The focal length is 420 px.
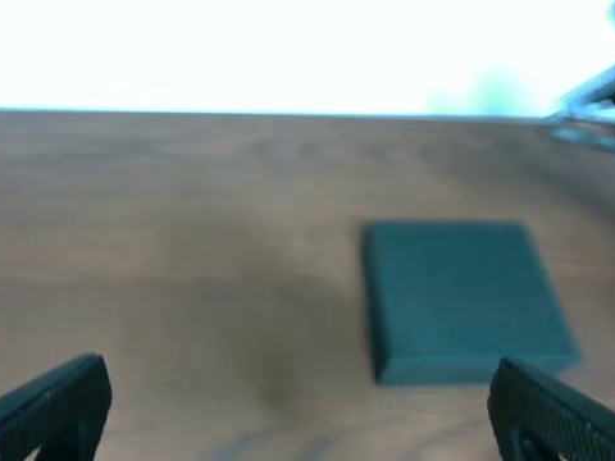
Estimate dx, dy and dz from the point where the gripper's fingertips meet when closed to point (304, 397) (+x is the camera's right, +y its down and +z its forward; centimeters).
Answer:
(-0.1, 15.4, 37.2)

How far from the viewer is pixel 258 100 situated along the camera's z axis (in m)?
0.765

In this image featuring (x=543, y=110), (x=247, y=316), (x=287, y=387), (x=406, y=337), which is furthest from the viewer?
(x=543, y=110)

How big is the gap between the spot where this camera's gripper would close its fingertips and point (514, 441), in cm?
4.8

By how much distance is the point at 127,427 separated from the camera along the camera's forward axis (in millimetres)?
437

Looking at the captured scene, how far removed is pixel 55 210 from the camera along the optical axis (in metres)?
0.604

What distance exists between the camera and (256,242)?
0.590 metres

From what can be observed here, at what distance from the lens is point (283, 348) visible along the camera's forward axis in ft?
1.640

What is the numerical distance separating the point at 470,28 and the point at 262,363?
0.619m

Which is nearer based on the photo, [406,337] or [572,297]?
[406,337]

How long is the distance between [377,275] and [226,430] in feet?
0.774

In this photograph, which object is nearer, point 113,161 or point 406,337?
point 406,337

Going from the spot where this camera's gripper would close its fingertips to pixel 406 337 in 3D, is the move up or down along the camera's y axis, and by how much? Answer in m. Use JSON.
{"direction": "down", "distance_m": 0.076}

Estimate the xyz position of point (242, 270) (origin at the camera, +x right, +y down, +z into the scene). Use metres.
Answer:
(-0.088, 0.054, 0.561)

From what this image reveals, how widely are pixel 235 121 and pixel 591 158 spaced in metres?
0.634

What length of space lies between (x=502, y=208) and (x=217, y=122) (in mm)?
501

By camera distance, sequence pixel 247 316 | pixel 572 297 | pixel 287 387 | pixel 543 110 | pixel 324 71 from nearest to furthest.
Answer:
1. pixel 287 387
2. pixel 247 316
3. pixel 572 297
4. pixel 324 71
5. pixel 543 110

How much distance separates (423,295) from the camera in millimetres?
460

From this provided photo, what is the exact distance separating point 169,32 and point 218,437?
0.602 metres

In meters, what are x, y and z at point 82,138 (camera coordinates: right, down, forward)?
(-0.386, -0.157, 0.700)

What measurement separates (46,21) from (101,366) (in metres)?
0.755

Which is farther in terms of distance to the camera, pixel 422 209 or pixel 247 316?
pixel 422 209

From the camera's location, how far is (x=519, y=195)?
67.4 cm

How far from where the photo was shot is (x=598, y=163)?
732mm

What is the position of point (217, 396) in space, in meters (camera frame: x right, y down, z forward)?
(-0.102, 0.186, 0.462)

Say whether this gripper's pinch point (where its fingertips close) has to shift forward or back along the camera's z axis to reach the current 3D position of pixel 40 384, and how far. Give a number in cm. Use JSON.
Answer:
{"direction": "back", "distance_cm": 2.1}

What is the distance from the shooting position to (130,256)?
1.852 feet
